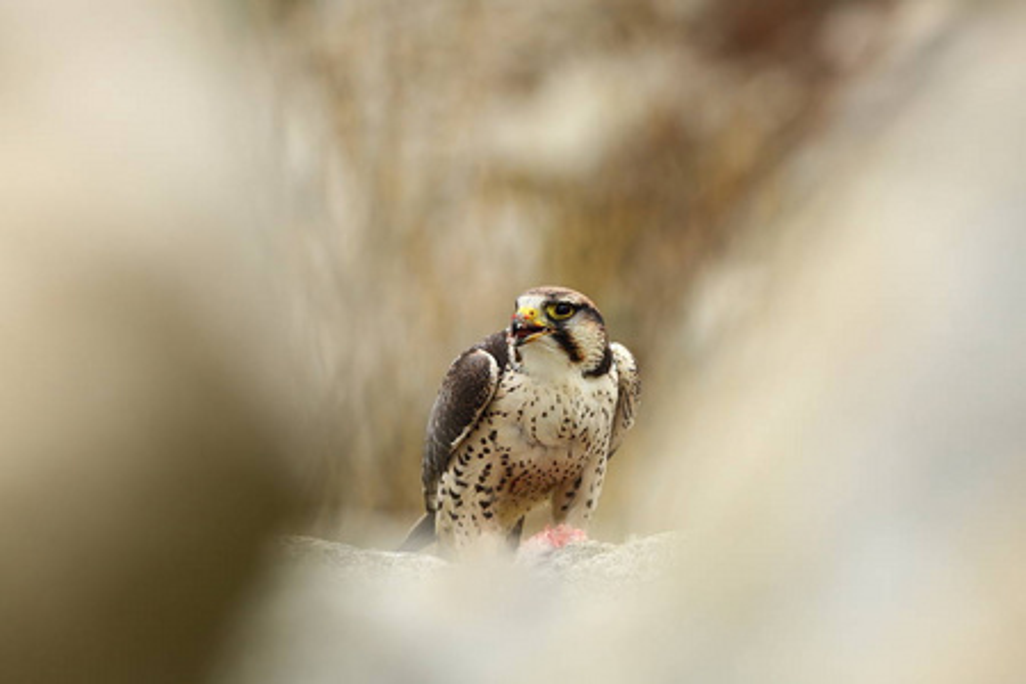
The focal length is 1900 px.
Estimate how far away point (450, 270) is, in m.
2.092
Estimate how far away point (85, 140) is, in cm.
128.3
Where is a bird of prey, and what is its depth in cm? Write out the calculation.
Location: (525, 425)
Opposite edges: (443, 552), (598, 313)
Size in pixels = √((598 − 443)² + (552 − 313)²) = 285 px
Actual size ≈ 31.0 cm
Depth = focal length × actual size ÷ size in pixels = 1900 × 31.0 ÷ 285 = 206.7 cm
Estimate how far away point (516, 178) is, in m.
2.072
